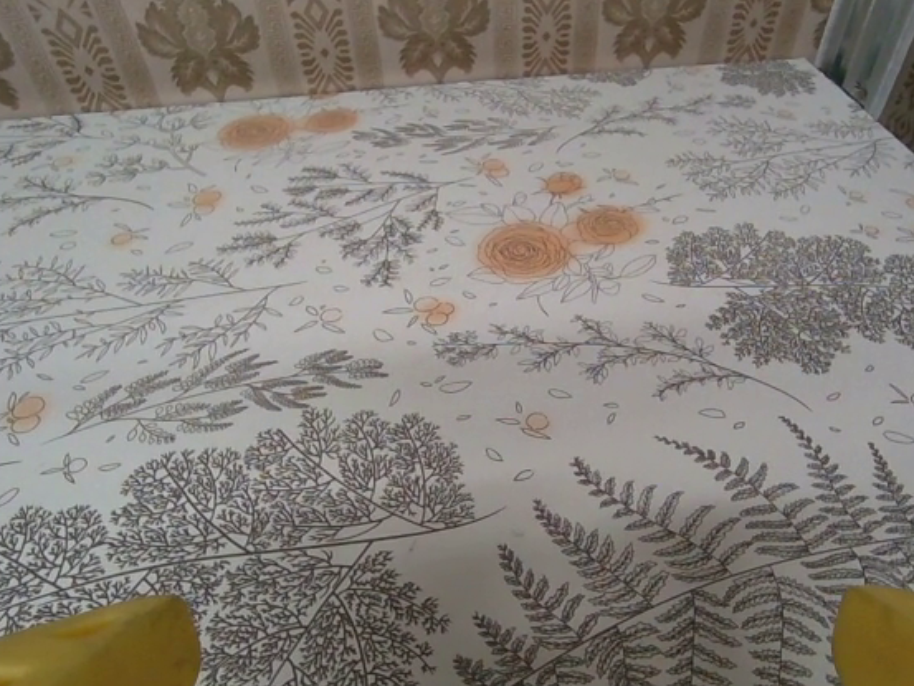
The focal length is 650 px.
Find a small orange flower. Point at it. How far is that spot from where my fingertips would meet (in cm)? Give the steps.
Where the fingertips would meet: at (517, 622), depth ≈ 9.3 cm
Small orange flower: at (252, 133), depth ≈ 34.9 cm
Ahead = object depth - fingertip depth = 34.9 - 9.3 = 25.6 cm
Right of the fingertips ≈ -14.1 cm
Down from the fingertips ≈ -16.8 cm
Straight-line distance = sqrt(ahead^2 + right^2 + down^2) = sqrt(25.6^2 + (-14.1)^2 + (-16.8)^2) = 33.7 cm
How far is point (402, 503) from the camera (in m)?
0.194
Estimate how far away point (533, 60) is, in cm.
41.9
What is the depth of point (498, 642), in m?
0.166
